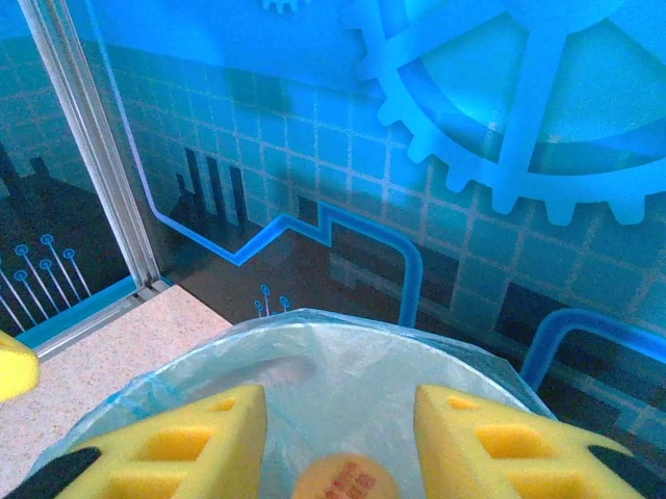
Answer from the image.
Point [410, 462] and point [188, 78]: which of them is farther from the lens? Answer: point [188, 78]
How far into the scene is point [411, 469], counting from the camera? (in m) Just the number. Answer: 0.24
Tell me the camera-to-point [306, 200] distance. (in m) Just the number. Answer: 0.41
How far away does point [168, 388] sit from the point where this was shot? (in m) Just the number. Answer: 0.23
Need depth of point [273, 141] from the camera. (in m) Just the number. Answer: 0.40
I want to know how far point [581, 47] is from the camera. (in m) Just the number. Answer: 0.21
